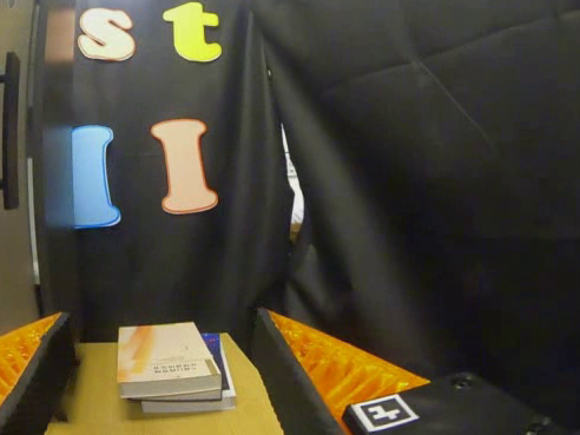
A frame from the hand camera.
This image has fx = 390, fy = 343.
| viewer distance to the surface at <185, 116> | 1.09m |
| the surface at <255, 85> distance from lens | 1.20m |
| the surface at <287, 40> depth | 1.09m |
| closest to lens, the surface at <2, 314> or the surface at <373, 224> | The surface at <2, 314> |
| est. distance the surface at <373, 224> to the surface at <255, 85> | 0.68m |
| depth at the surface at <119, 197> | 0.96m |
